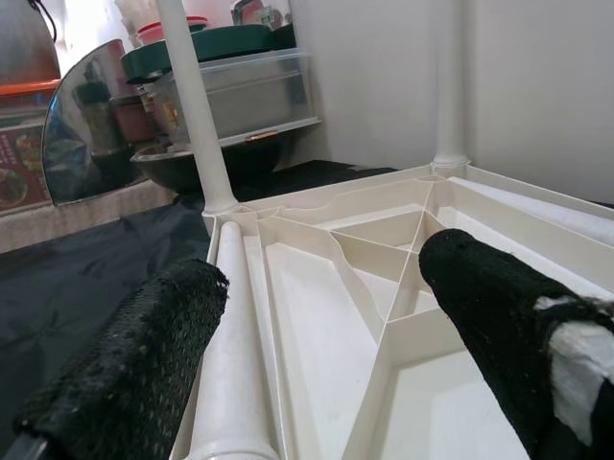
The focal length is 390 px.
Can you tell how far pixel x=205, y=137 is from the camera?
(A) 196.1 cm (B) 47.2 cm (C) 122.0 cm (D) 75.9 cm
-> B
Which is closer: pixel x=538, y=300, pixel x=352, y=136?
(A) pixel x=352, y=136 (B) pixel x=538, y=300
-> B
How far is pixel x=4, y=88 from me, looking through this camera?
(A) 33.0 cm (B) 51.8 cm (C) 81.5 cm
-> C
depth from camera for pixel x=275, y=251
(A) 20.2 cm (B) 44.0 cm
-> B
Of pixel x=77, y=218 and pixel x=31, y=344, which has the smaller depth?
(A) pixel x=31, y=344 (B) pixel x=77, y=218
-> A
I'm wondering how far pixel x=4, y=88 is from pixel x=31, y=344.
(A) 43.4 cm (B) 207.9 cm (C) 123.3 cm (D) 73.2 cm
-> D
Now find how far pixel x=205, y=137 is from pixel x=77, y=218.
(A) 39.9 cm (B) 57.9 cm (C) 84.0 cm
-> B
